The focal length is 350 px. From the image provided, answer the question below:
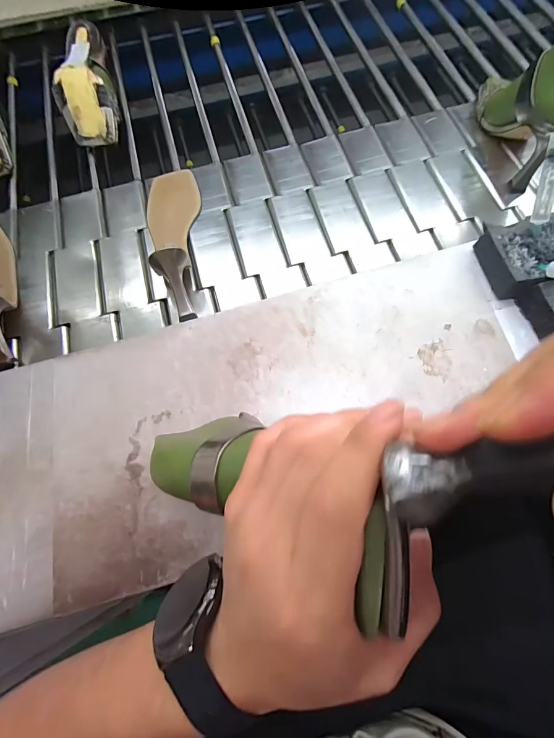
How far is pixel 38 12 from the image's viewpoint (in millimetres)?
649

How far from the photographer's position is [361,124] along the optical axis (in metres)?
0.580

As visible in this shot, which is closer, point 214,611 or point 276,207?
point 214,611

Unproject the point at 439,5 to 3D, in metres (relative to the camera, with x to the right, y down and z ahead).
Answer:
(0.331, -0.737, 0.710)

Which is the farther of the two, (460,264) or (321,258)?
(321,258)

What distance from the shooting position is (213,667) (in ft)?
0.546

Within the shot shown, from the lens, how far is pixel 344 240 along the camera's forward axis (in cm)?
49.5

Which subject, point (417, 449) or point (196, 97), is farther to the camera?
point (196, 97)

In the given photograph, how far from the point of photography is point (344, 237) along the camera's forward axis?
49.7 centimetres

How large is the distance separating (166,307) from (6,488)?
0.855ft

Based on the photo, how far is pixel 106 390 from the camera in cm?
36.9

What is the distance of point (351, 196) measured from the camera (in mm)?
525

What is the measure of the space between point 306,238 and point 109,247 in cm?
28.2

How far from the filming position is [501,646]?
38.0 centimetres

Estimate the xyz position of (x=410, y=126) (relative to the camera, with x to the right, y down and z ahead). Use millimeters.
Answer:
(218, -398, 573)

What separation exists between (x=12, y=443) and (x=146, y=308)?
21.4 centimetres

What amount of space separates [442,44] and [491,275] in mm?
590

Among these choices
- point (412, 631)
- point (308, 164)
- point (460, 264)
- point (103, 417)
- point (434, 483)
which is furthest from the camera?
point (308, 164)

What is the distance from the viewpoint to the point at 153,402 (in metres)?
0.366

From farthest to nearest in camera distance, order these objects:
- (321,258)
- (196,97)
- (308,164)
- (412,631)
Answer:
(196,97)
(308,164)
(321,258)
(412,631)

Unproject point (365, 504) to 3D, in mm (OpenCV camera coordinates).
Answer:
(31, 48, 124)

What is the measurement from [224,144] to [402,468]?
3.007 feet

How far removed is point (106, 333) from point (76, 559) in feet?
0.856
